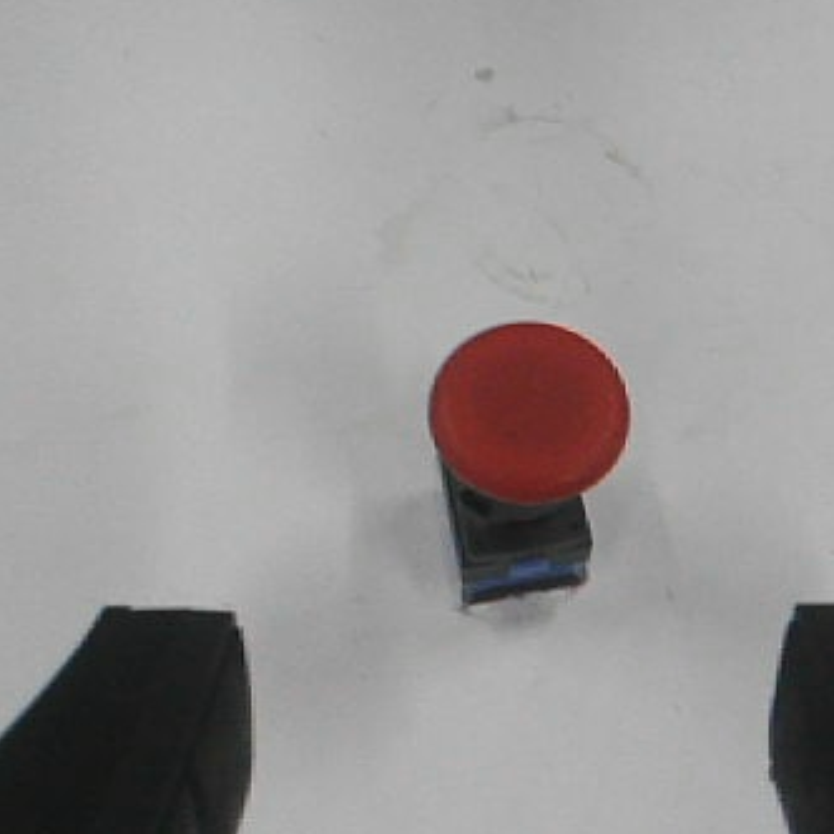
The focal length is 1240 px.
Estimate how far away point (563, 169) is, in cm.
36.0
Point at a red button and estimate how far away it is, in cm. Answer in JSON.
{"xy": [526, 403], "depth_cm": 23.4}
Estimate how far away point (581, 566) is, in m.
0.28
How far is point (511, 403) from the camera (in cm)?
23.4
